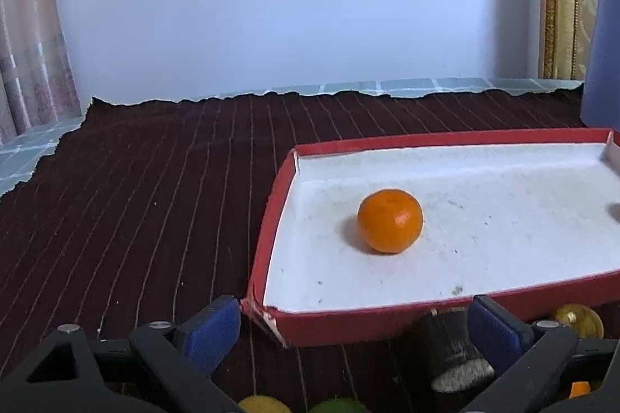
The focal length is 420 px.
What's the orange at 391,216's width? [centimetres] 4.2 centimetres
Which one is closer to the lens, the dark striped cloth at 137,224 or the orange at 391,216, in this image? the orange
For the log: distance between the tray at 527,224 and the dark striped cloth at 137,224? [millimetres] 313 millimetres
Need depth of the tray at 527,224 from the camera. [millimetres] 287 millimetres
